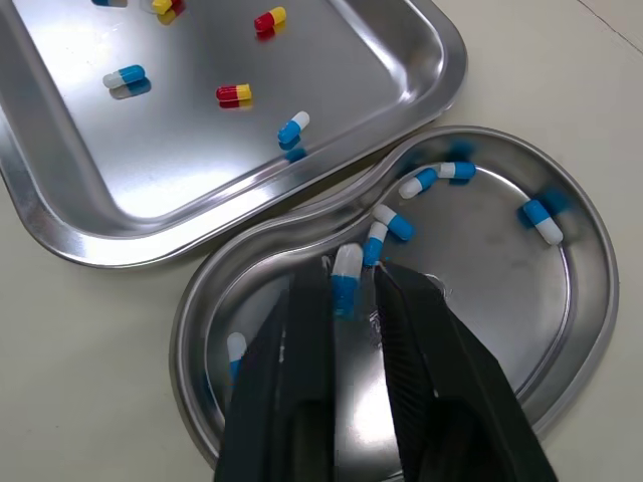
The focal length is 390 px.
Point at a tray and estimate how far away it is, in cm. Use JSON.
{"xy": [128, 181], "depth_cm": 18.2}
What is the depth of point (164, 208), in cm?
17.8
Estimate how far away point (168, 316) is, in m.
0.159
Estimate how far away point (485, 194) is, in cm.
18.7
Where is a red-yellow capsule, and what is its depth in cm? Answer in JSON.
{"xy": [273, 17], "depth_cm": 21.7}
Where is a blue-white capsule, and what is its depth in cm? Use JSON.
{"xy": [385, 215], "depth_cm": 17.4}
